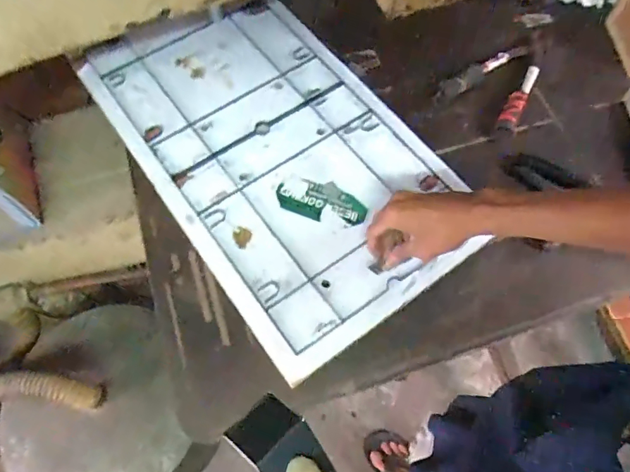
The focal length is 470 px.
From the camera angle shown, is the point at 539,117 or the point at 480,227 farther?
the point at 539,117

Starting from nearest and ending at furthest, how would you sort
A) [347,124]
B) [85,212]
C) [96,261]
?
[347,124] < [85,212] < [96,261]

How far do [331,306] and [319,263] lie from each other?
59 millimetres

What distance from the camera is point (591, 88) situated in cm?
72.6

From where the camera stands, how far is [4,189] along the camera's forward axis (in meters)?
0.76

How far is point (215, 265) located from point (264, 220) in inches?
3.38

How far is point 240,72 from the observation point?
2.401 ft

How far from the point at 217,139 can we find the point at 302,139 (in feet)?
0.39

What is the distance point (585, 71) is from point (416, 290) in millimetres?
478

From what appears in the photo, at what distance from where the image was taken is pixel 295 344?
0.54m

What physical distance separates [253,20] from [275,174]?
0.30m

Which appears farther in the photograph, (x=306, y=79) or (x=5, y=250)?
(x=5, y=250)

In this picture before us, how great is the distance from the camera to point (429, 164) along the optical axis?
2.121ft

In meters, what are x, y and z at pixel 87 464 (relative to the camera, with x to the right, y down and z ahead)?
(-0.415, 0.418, 0.859)

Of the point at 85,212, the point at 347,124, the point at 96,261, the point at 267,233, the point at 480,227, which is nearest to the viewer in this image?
the point at 480,227

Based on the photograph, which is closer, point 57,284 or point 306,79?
point 306,79

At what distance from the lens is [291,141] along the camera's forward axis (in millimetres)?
670

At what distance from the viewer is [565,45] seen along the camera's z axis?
30.21 inches

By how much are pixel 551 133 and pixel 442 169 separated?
18.4cm

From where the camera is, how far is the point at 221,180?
639 mm

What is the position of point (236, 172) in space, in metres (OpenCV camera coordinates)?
(-0.108, -0.087, 0.644)

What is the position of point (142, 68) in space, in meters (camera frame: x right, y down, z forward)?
(-0.269, -0.261, 0.738)

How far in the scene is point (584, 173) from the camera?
27.26 inches
